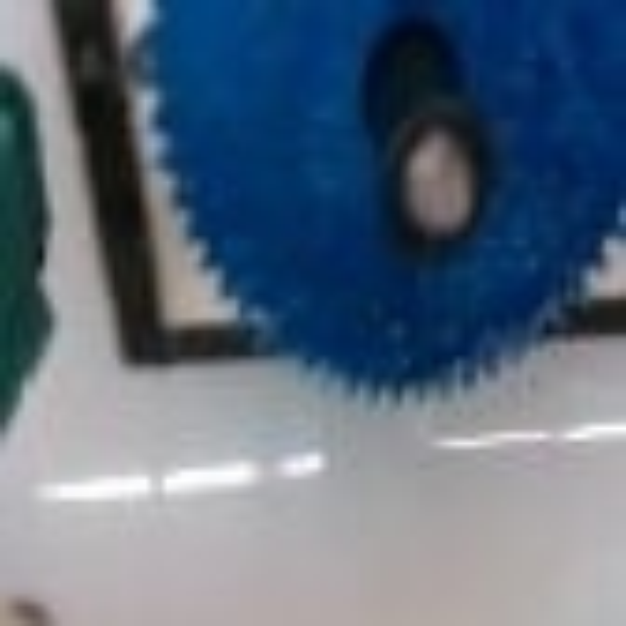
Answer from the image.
Say the depth of point [18, 532]. Answer in cm. A rough figure will do. Say it as you would aloud. Answer: Thirty-three centimetres
I need to know if point [152, 182] is closer than 40 centimetres to the camera. Yes or no? Answer: Yes
Tell me the distance between point [480, 503] and point [562, 517]. Answer in cm. A rough figure will do. Say it as you would aloud. Answer: Six centimetres
Compared with point [562, 517], is point [85, 40] closer to the camera? Yes or no? Answer: Yes
depth from camera for point [510, 562]
Answer in cm. A rough figure will do. Say it as you would aloud. Answer: Thirty-three centimetres
